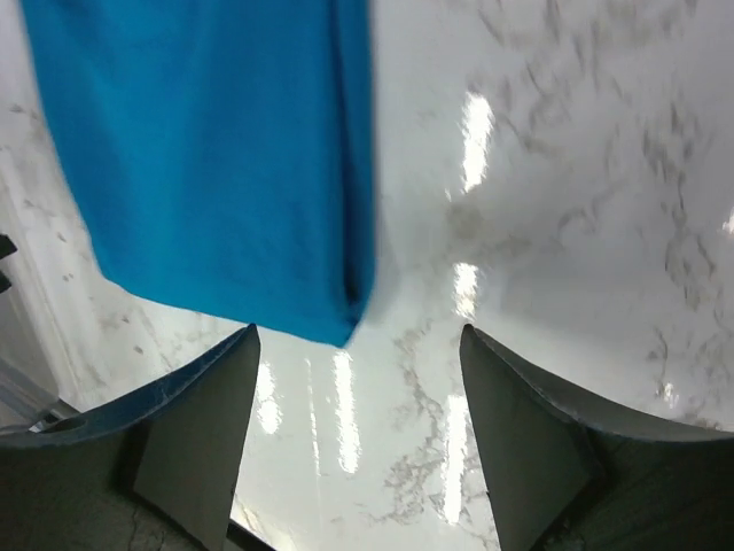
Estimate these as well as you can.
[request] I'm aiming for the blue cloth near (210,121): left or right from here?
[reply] Left.
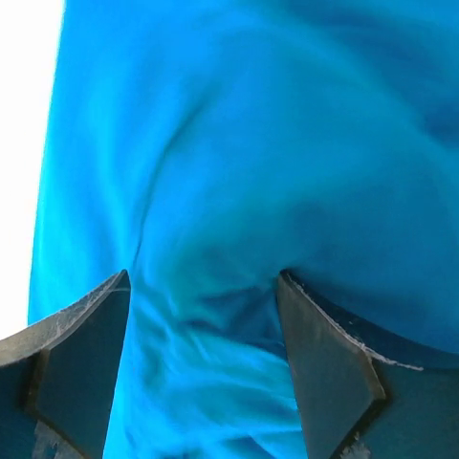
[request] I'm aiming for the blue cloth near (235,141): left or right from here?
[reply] Right.
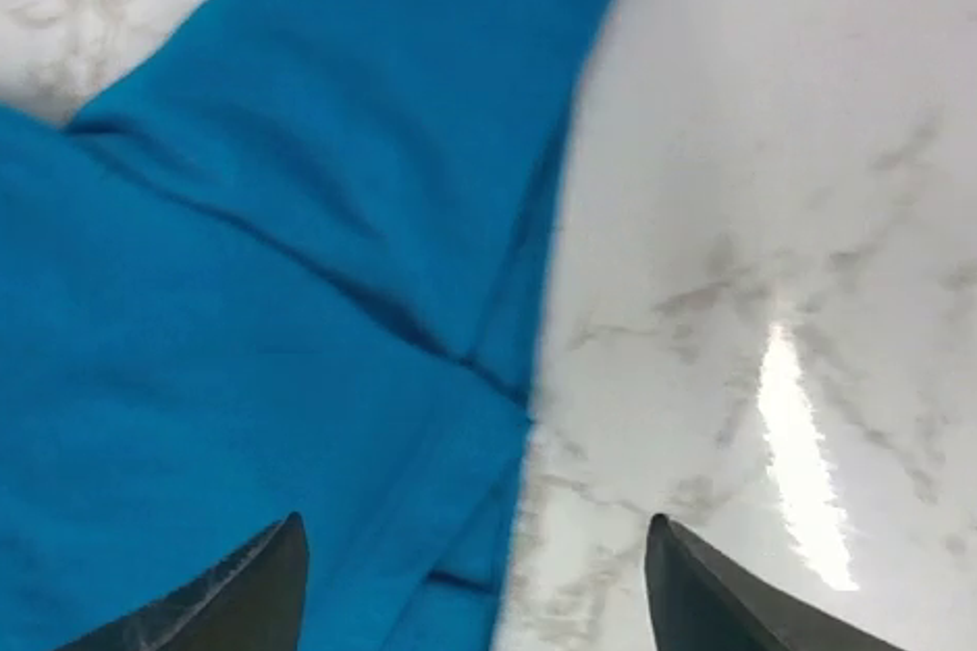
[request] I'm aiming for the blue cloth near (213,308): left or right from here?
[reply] Left.
